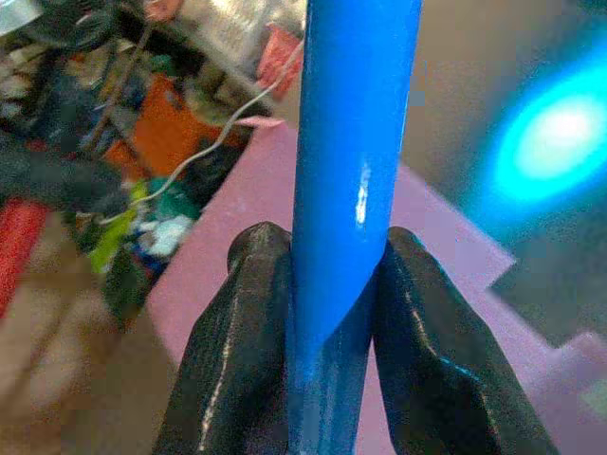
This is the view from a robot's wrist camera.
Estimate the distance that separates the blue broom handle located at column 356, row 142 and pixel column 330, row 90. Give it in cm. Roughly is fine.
1 cm
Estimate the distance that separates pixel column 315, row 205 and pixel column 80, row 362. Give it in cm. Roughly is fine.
111 cm
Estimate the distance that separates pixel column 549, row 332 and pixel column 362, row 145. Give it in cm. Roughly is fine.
34 cm
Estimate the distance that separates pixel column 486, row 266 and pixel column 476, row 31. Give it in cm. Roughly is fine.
24 cm
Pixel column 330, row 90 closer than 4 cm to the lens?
No
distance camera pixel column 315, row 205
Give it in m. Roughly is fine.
0.07 m
